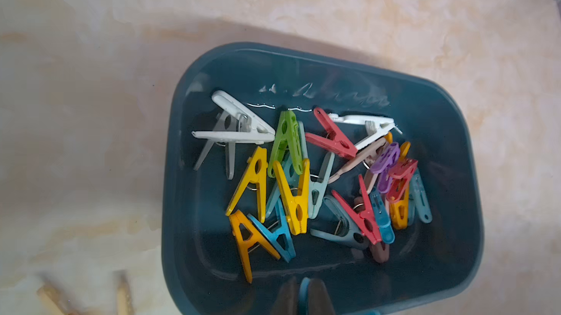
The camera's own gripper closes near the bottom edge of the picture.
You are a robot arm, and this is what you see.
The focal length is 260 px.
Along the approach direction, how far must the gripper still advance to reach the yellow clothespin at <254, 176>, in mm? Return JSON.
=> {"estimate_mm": 109}
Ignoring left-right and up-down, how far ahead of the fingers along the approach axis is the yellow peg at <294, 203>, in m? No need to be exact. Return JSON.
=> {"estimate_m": 0.10}
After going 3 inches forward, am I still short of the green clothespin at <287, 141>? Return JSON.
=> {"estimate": true}
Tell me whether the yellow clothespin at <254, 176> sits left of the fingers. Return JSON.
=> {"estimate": true}
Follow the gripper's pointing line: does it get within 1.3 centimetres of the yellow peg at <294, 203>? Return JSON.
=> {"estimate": false}
